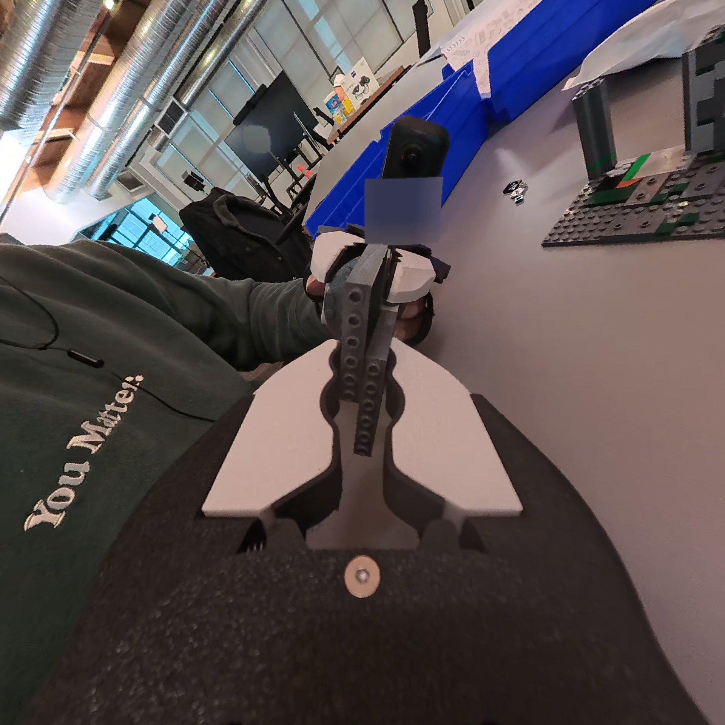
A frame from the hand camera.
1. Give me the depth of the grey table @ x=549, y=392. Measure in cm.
19.4
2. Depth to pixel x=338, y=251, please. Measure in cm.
16.2
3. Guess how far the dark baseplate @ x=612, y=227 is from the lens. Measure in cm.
23.1
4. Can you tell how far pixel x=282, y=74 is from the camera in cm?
431.7
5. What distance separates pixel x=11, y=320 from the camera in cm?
23.2
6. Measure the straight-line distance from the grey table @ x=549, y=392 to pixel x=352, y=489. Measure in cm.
16.3
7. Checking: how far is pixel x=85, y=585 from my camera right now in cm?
16.3
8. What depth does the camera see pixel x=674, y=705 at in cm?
4.1
